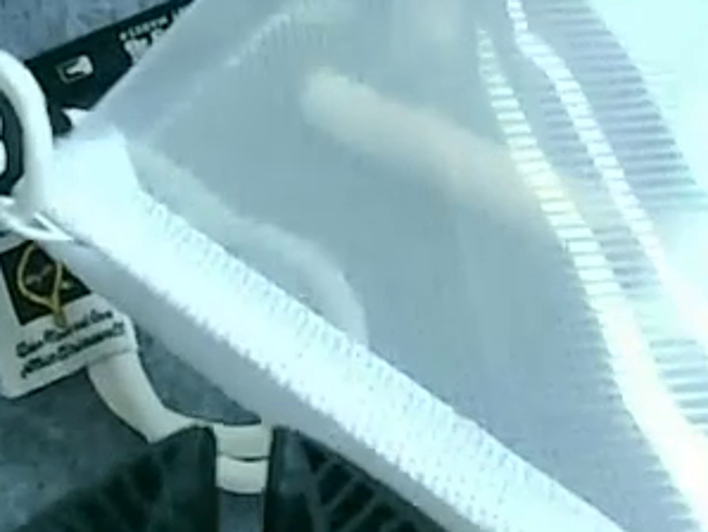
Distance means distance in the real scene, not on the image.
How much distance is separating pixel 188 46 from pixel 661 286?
89 mm

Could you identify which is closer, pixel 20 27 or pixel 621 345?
pixel 621 345

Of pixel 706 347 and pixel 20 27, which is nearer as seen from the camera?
pixel 706 347

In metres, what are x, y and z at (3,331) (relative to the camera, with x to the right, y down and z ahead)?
(-0.062, 0.012, 0.187)

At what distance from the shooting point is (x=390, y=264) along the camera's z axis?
0.579 ft

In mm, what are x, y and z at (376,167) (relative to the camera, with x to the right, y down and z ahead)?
(4, -17, 183)

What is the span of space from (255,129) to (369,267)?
1.25 inches

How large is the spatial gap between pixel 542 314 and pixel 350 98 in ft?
0.164

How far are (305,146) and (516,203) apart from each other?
0.037 metres

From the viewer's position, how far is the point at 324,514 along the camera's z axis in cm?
11.3

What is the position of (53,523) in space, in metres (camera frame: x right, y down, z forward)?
(-0.030, 0.026, 0.105)

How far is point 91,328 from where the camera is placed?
0.187 m

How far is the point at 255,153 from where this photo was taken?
0.182 m

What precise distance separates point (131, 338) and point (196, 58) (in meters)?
0.050

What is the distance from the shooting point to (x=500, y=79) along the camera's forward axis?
18.9 centimetres

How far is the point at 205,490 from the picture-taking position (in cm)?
11.7

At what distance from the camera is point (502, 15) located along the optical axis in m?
0.193

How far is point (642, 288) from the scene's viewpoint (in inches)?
6.96

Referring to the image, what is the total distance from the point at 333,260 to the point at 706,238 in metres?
0.062

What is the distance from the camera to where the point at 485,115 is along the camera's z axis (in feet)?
0.613
